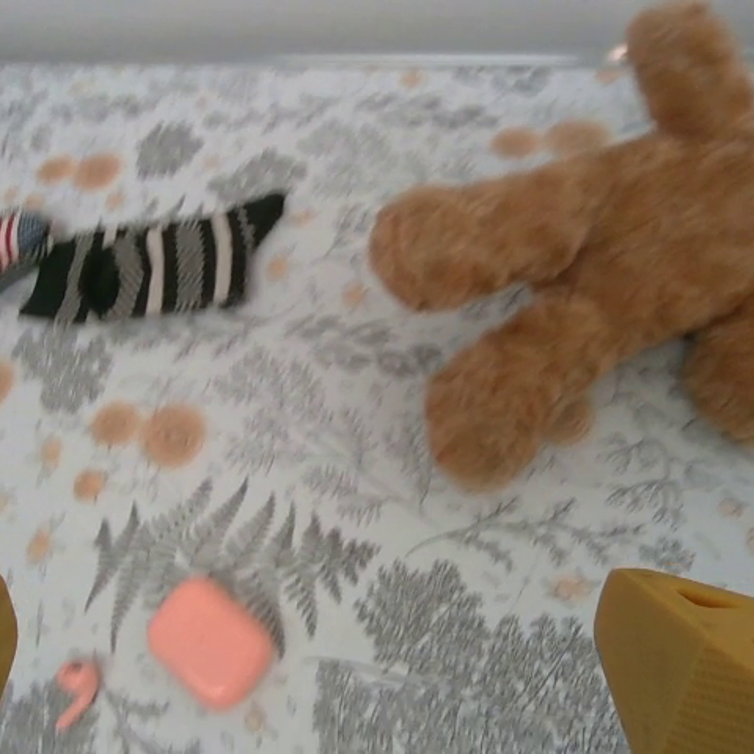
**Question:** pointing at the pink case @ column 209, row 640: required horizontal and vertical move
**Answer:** left by 0.044 m and down by 0.169 m

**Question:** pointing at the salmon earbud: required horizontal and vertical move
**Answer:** left by 0.109 m and down by 0.199 m

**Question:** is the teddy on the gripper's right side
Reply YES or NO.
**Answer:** YES

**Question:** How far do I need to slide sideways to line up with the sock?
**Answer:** left by 0.102 m

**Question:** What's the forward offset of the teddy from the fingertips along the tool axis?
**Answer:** about 0.217 m

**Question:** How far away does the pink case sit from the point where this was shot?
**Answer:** about 0.292 m

